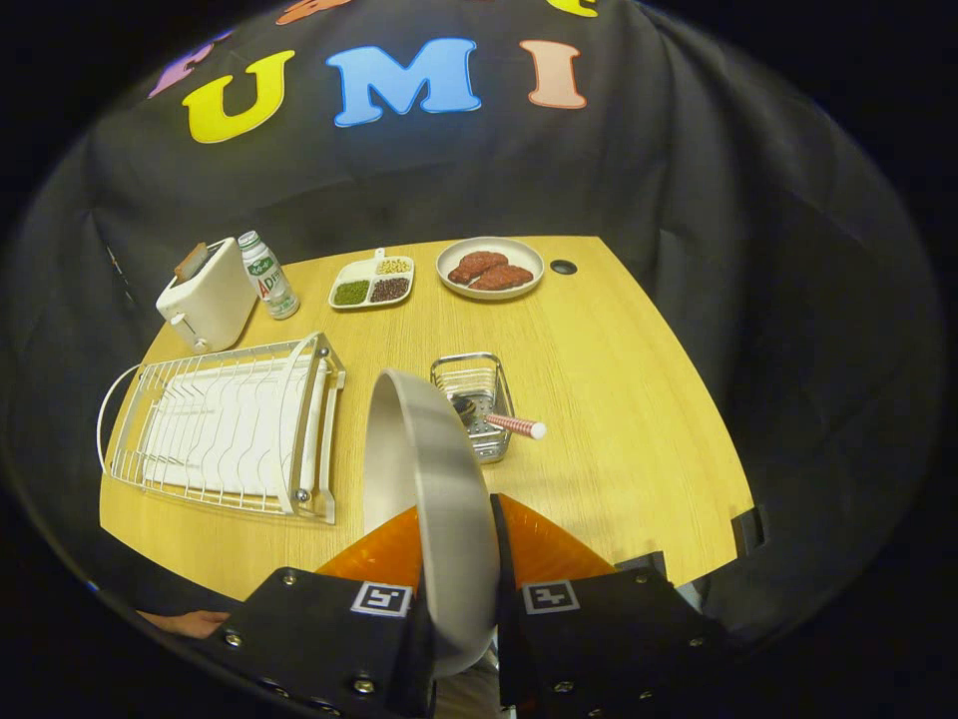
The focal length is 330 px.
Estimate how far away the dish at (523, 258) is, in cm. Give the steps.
Physical size ≈ 20.3 cm
Opposite edges: (437, 268), (544, 268)
Size in pixels = 544 - 437 = 107 px
Distance = focal length * physical size / size in pixels = 330 * 20.3 / 107 = 62.6 cm
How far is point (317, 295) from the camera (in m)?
0.60
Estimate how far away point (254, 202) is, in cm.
57.1
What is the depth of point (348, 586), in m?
0.06
